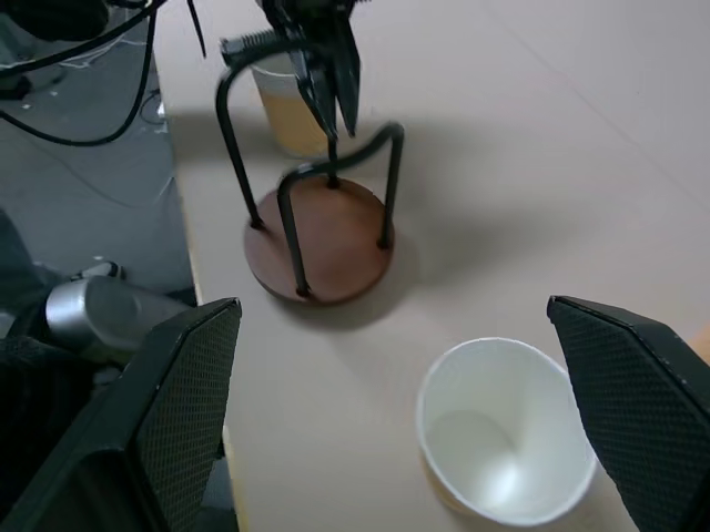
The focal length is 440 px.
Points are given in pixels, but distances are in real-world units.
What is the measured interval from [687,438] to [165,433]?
0.245 ft

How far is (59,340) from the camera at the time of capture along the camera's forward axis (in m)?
0.404

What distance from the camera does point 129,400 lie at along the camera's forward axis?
0.062m

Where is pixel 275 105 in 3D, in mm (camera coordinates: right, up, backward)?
(-58, 127, -344)

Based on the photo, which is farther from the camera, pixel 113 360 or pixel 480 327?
pixel 113 360

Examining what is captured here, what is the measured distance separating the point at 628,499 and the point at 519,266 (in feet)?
0.840

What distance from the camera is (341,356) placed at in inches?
11.16

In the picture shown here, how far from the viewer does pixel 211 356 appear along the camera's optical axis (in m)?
0.084

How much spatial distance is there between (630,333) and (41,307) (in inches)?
18.75

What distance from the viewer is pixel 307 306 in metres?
0.302

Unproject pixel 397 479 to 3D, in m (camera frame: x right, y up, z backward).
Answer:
(0.027, -0.118, -0.244)

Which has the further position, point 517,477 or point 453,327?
point 453,327

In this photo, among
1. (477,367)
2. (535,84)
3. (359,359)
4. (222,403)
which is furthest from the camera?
(535,84)

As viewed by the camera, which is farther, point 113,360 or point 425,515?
point 113,360

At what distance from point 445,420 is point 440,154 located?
224 millimetres

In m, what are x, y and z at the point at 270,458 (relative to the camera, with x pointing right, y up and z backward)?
(-0.046, -0.110, -0.253)

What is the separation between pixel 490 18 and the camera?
19.74 inches

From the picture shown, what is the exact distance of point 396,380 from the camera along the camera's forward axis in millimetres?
274

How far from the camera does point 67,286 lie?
0.426 m

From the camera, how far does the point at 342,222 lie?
1.086 feet

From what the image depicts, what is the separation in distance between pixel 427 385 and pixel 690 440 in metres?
0.155

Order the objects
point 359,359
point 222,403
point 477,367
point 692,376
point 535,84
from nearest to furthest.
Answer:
point 692,376 < point 222,403 < point 477,367 < point 359,359 < point 535,84

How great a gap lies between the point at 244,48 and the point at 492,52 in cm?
31.6
